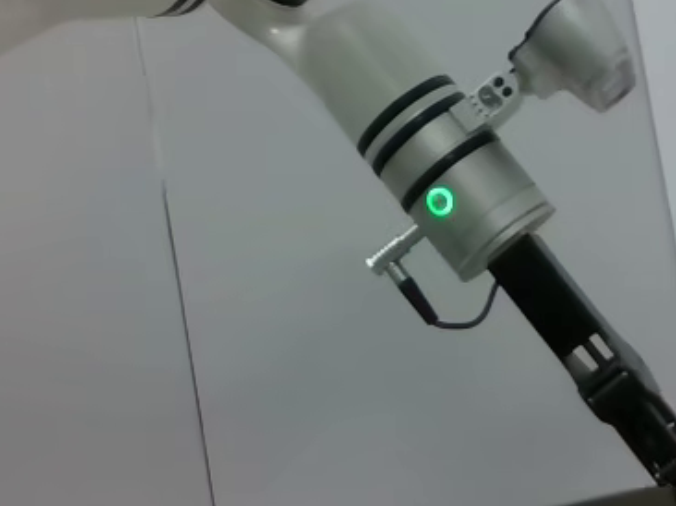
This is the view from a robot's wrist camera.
camera to the point at x=307, y=185 distance pls
Answer in cm. 82.7 centimetres
The point at x=71, y=180 and the point at x=2, y=120: distance (cm)? 5.8 centimetres
Quick one: depth of the point at x=224, y=135 (cm)? 81.8 centimetres
